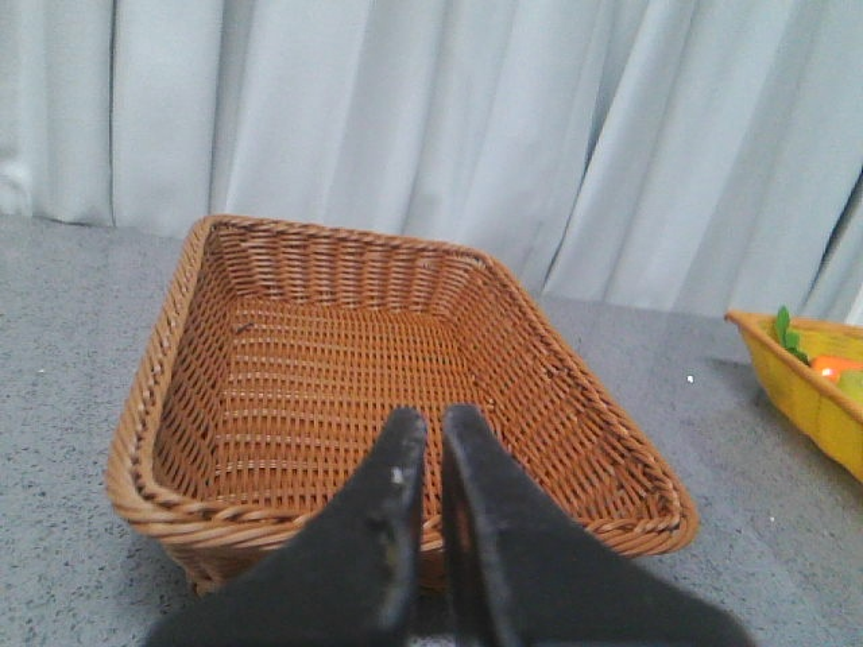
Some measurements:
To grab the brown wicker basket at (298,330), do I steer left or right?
left
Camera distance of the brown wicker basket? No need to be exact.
0.47 m
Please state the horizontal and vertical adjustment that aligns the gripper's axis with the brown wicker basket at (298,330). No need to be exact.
left 0.09 m / down 0.12 m
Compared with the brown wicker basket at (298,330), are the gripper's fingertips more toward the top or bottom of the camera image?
bottom
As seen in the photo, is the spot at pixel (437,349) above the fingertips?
yes
